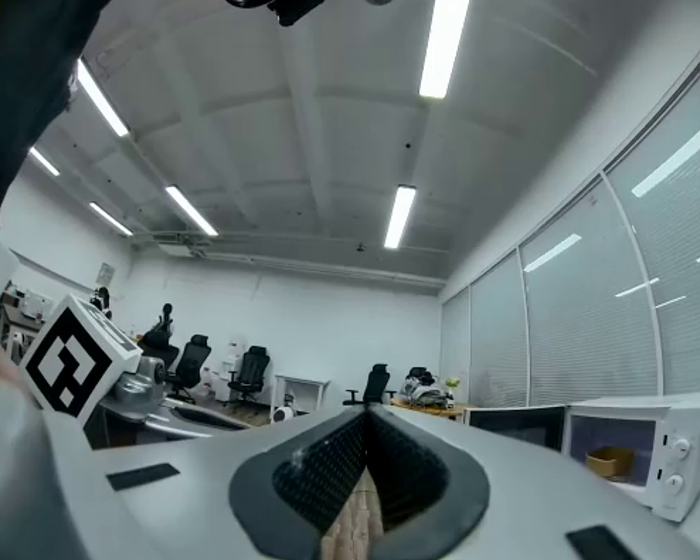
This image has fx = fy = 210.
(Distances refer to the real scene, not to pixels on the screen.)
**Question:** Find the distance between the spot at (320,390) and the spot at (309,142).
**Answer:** Roughly 11.5ft

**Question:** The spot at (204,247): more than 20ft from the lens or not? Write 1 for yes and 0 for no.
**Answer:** 0

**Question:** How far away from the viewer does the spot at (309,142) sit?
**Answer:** Roughly 8.4ft

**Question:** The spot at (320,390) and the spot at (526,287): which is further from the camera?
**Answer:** The spot at (320,390)

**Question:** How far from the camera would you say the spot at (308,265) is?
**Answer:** Roughly 12.3ft

